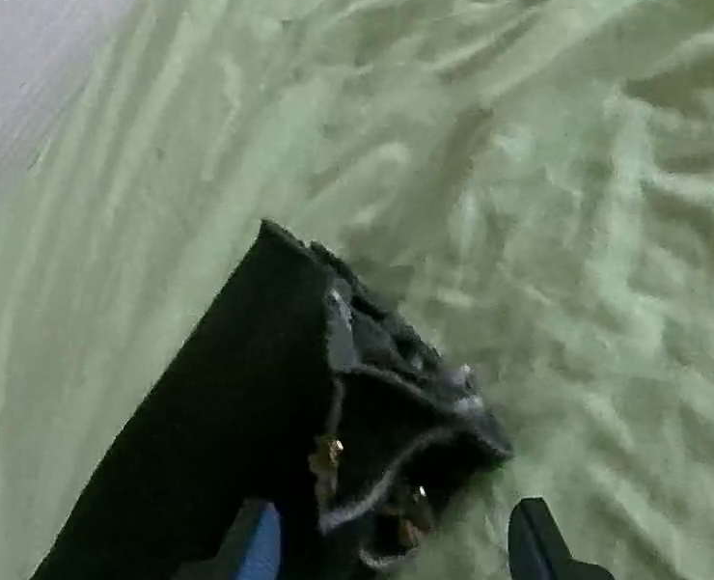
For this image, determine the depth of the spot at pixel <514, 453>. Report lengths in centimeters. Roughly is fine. 14 centimeters
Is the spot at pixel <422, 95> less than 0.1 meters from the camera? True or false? false
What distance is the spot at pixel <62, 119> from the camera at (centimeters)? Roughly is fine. 51 centimeters
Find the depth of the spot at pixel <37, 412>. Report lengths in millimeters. 373 millimeters
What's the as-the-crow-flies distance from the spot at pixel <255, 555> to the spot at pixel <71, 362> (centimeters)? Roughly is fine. 30 centimeters
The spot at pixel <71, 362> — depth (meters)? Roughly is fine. 0.35 meters
